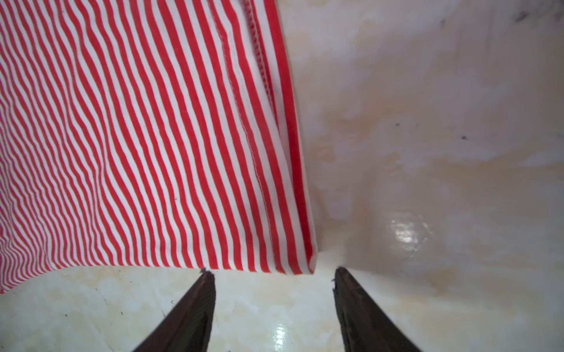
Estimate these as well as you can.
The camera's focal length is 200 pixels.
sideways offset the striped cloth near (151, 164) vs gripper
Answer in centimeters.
It comes to 8.4 cm left.
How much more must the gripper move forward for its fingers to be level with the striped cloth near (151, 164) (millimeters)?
57 mm or so.
